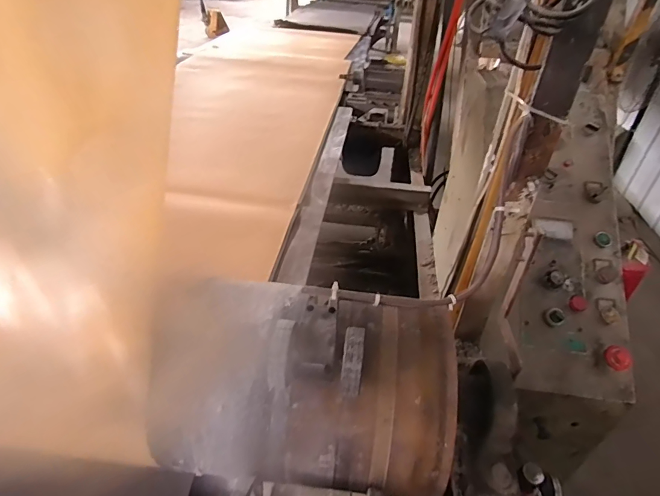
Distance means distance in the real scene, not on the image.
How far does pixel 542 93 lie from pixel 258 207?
0.817 meters

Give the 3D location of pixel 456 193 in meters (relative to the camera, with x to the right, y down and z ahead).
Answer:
(0.315, -0.136, 0.958)

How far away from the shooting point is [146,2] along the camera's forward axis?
1.302 feet

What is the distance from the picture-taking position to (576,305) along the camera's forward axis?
2.172 ft

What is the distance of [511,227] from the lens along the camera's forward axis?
511 millimetres

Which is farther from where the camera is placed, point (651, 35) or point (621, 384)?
point (651, 35)

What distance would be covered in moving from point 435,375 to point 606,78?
4.934ft

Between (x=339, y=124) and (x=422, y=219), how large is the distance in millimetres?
663

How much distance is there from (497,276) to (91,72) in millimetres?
559

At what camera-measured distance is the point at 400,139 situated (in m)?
1.790

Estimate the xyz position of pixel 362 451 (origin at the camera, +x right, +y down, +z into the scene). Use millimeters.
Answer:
(34, 209, 408)

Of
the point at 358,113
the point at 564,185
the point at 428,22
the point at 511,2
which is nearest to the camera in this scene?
the point at 511,2

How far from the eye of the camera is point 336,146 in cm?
155.3

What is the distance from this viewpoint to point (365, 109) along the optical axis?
2062 mm

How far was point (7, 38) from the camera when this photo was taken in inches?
15.93

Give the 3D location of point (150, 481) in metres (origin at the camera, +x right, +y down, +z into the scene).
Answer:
(-0.239, 0.311, 0.545)

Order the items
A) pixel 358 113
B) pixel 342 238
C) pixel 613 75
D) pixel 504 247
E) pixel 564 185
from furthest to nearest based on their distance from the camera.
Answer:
pixel 342 238
pixel 358 113
pixel 613 75
pixel 564 185
pixel 504 247

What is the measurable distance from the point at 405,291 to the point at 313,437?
1217 millimetres

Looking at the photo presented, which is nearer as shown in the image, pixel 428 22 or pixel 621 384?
pixel 621 384

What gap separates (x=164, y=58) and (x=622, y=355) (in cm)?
76.0

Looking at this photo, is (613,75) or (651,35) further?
(651,35)

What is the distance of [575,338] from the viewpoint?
0.649 m

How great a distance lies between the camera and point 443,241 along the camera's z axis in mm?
1063
